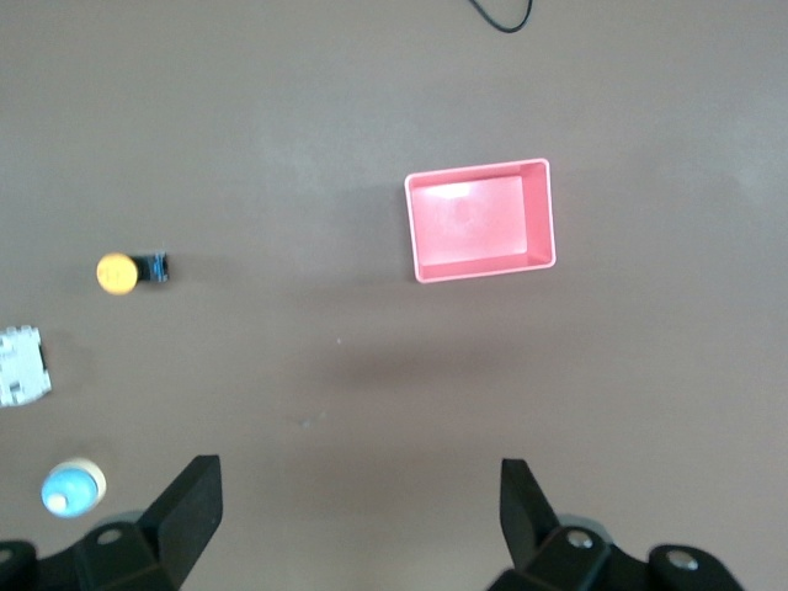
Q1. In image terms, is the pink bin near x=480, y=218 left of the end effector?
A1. No.

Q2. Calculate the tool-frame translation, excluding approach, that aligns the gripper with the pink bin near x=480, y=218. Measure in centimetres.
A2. Right 10.9 centimetres; up 10.5 centimetres.

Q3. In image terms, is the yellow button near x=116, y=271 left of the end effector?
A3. Yes.

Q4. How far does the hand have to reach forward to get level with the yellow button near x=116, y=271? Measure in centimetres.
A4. 31.7 centimetres.

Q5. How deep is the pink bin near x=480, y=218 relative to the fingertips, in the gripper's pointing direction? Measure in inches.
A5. 15.3 inches.

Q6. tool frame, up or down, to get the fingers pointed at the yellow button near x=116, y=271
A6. Up.

